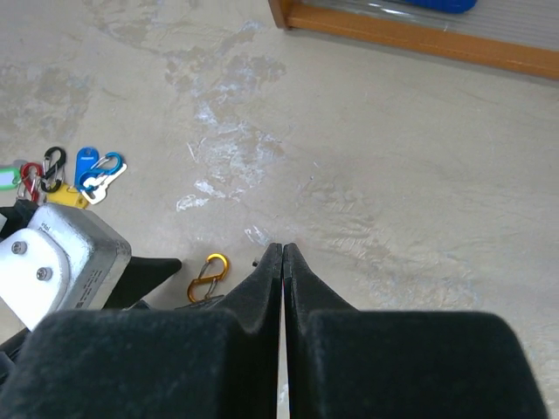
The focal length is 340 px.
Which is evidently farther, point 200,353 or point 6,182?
point 6,182

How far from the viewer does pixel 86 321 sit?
0.110 ft

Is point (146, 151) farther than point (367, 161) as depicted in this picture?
Yes

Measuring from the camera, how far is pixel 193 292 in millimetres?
318

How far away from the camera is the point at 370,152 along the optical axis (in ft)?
0.999

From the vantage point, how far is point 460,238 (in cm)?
28.2

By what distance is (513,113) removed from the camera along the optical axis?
0.286m

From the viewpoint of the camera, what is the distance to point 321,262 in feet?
0.985

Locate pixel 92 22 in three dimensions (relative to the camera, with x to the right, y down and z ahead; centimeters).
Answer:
(-21.7, -21.5, 38.0)

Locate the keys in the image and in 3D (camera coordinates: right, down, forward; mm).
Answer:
(84, 167), at (-208, -49, 352)

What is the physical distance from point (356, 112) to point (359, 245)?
0.121 metres

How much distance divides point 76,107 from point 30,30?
0.405ft

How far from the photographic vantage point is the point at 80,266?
140 mm

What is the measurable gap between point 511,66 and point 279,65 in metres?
0.200

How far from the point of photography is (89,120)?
0.363 metres

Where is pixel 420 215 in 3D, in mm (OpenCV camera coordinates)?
(115, 1, 290)

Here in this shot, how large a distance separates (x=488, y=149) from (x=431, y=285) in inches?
4.89

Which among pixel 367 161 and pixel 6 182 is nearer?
pixel 367 161
